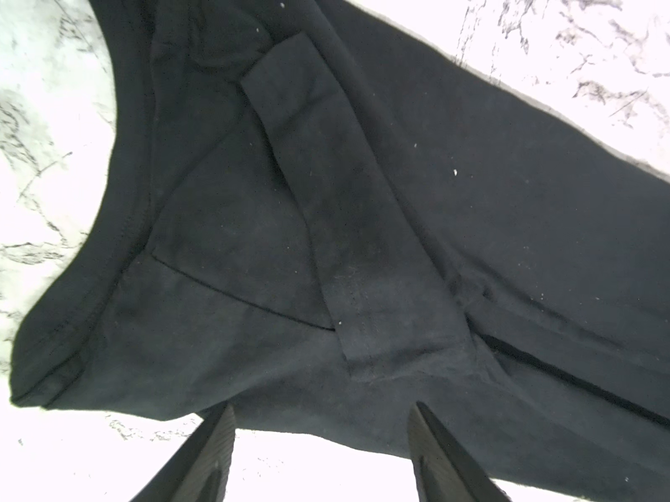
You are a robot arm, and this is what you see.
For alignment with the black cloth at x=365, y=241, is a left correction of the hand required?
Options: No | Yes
No
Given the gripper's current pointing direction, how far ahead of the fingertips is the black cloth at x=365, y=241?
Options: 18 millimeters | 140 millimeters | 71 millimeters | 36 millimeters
71 millimeters
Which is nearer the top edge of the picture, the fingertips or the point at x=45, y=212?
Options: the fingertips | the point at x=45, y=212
the point at x=45, y=212
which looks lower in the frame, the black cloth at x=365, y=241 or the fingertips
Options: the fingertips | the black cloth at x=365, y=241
the fingertips
